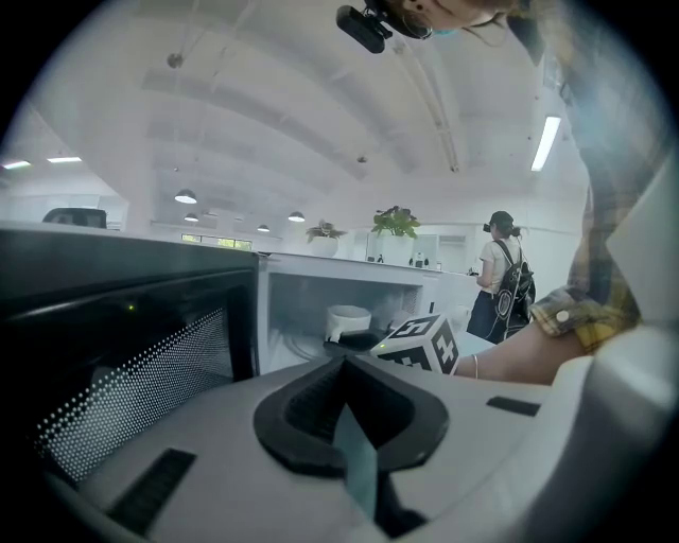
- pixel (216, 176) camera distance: 3395 mm
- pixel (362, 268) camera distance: 258 mm
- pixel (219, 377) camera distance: 136 mm
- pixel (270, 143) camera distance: 2707 mm
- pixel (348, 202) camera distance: 4508 mm
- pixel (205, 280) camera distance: 96 mm
